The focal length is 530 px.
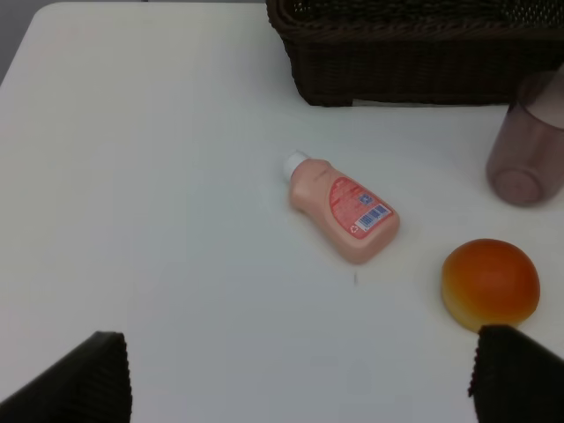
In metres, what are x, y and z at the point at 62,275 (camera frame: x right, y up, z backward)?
(-0.169, -0.052, -0.419)

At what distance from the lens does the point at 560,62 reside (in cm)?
46.9

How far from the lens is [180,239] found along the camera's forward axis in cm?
43.8

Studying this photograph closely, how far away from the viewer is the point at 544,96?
0.407m

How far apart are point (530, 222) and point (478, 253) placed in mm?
95

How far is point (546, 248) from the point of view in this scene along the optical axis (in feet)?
1.413

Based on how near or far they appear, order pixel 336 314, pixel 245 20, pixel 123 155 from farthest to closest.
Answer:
pixel 245 20 → pixel 123 155 → pixel 336 314

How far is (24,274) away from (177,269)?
0.386 ft

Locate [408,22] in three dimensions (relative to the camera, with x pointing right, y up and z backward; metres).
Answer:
(0.138, 0.201, -0.583)

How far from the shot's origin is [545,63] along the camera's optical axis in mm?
473

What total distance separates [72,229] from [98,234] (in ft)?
0.074

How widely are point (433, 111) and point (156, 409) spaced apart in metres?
0.365

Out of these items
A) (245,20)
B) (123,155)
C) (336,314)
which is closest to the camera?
(336,314)

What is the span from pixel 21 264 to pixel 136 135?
0.156m

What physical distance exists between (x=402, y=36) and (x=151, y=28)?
0.985 ft

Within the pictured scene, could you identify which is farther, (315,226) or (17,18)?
(17,18)

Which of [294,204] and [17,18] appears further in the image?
[17,18]

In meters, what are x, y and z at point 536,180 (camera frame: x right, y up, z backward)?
(0.200, 0.022, -0.424)

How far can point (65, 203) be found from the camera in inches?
18.14

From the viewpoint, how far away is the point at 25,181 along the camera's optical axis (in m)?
0.475

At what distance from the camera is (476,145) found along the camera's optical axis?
19.64 inches

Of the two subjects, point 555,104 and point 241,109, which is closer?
point 555,104

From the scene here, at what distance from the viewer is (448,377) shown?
369 millimetres
